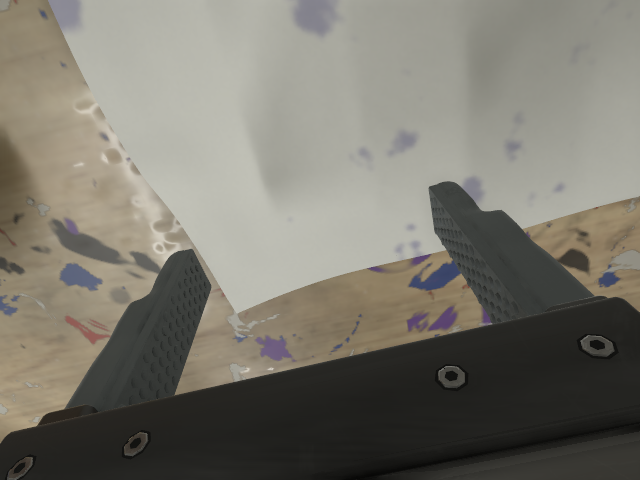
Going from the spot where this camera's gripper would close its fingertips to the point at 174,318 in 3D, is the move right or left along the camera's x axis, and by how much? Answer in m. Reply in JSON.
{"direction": "left", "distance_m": 0.045}

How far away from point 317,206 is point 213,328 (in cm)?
10.8

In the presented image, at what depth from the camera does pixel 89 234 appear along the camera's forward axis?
21.2cm

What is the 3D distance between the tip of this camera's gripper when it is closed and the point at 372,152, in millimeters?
67

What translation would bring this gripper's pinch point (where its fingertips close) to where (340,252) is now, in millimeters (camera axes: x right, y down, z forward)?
(14, 7, 68)

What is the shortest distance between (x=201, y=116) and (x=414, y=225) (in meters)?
0.124

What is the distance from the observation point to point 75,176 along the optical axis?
7.69 inches

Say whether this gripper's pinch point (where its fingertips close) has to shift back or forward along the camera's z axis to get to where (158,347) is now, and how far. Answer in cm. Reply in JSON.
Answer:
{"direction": "back", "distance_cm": 4.0}

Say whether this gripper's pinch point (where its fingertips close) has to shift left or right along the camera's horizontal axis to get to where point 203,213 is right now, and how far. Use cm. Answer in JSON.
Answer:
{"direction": "left", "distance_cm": 6.0}

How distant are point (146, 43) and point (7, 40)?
59 millimetres

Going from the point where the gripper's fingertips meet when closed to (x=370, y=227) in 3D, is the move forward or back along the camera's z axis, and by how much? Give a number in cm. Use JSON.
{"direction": "forward", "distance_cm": 6.2}

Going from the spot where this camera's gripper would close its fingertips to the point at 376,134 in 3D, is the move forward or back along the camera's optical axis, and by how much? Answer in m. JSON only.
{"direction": "forward", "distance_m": 0.037}

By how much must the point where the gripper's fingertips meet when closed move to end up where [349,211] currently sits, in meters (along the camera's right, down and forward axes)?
(0.019, -0.015, 0.057)

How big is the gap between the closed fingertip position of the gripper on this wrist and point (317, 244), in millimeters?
66

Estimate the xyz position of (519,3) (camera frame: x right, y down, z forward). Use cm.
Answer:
(8.5, -10.1, 16.4)

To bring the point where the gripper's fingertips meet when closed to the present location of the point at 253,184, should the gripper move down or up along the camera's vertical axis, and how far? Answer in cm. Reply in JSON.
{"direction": "up", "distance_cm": 2.8}

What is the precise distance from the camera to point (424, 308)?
0.246 m

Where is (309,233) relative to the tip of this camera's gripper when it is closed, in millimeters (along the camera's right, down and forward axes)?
(-3, -3, 62)

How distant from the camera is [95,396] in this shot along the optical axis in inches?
3.62

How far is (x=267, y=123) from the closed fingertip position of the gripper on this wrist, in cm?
6.8
